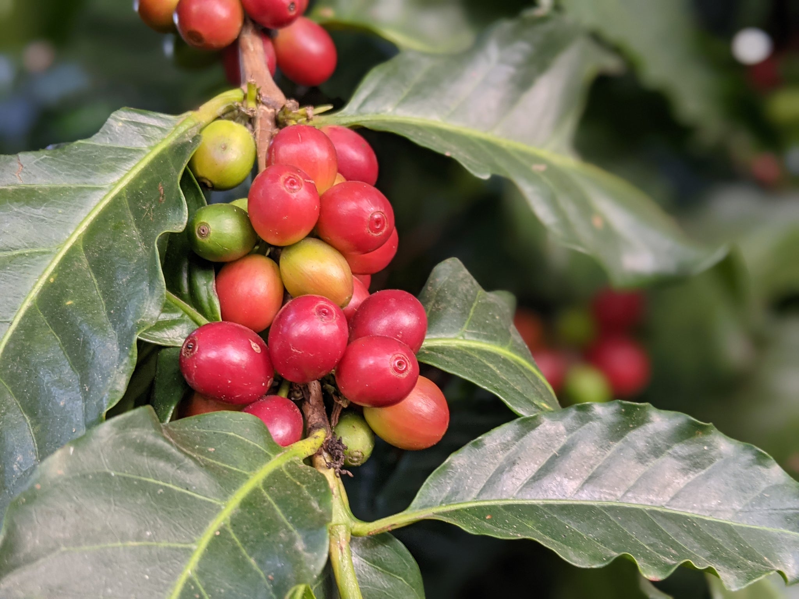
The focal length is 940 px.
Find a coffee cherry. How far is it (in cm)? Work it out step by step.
Pixel: (227, 362)
Edges: (183, 345), (271, 381)
Span in pixels = sqrt((271 - 183)^2 + (381 - 345)^2) = 95 px
Real span ≈ 1.4 cm
Distance = focal length * real span / span in pixels = 940 * 1.4 / 95 = 13.9 cm
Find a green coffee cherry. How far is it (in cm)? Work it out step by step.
Pixel: (224, 155)
Edges: (208, 186), (239, 124)
Span in pixels = sqrt((239 - 208)^2 + (186 - 124)^2) = 69 px
Real span ≈ 1.1 cm
Distance = focal length * real span / span in pixels = 940 * 1.1 / 69 = 15.0 cm
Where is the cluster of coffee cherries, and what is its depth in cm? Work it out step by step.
Pixel: (307, 292)
Edges: (242, 124), (362, 460)
Span in pixels = sqrt((362 - 242)^2 + (460 - 124)^2) = 357 px
Real span ≈ 5.5 cm
Distance = focal length * real span / span in pixels = 940 * 5.5 / 357 = 14.5 cm
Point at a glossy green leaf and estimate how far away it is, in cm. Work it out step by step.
Pixel: (528, 138)
Edges: (403, 52), (701, 269)
Span in pixels = sqrt((701 - 403)^2 + (269 - 52)^2) = 369 px
Real span ≈ 8.0 cm
Distance = focal length * real span / span in pixels = 940 * 8.0 / 369 = 20.4 cm
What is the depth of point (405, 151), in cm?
23.6
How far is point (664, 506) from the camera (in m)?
0.146
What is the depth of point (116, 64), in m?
0.278
